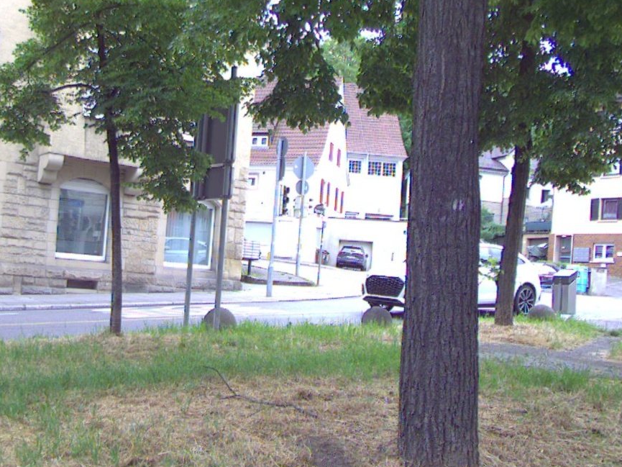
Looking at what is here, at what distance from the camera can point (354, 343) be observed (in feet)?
26.9

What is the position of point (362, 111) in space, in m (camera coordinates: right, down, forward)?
(0.42, -1.03, 6.51)

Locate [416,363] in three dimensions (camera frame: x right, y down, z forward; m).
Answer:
(0.56, 0.69, 4.11)

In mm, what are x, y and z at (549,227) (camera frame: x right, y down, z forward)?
(17154, -376, 57497)

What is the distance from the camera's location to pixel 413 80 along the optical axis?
4.34 meters

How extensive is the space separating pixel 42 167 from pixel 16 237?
1.85 m

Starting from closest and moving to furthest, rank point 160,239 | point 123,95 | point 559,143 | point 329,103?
point 329,103
point 123,95
point 559,143
point 160,239

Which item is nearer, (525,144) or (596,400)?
(596,400)

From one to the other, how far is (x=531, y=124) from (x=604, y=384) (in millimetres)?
6423

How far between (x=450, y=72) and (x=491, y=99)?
26.4 feet

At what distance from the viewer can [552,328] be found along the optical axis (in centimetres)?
1249

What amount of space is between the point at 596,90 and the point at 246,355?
23.3ft

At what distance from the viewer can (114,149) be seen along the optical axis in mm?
8880

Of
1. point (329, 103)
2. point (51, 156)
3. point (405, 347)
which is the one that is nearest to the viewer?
point (405, 347)

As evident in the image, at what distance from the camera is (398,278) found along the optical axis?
4.25m

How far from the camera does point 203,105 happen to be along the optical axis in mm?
8877

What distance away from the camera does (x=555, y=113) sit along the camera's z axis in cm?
1153

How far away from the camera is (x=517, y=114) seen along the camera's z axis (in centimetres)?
1170

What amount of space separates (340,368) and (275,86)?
8.01 feet

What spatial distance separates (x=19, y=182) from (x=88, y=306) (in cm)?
447

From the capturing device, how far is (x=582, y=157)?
453 inches

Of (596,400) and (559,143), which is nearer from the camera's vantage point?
(596,400)

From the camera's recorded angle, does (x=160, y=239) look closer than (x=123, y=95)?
No
